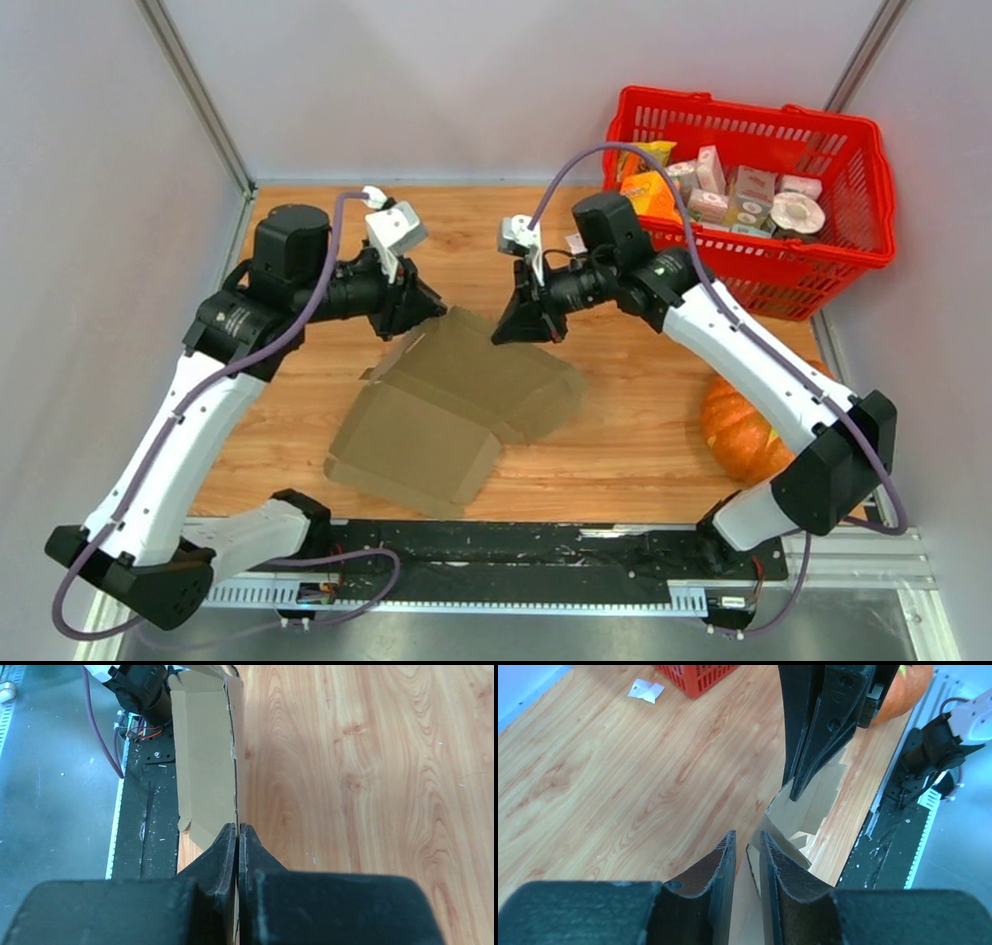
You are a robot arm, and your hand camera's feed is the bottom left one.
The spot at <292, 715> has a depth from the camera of 45.7 centimeters.
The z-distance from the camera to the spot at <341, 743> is 42.5 centimeters.
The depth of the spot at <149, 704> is 40.7 centimeters.
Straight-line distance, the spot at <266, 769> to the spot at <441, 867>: 27.0 centimeters.
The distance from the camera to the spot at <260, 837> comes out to 41.6 centimeters.
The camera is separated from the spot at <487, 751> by 37.4 centimeters.
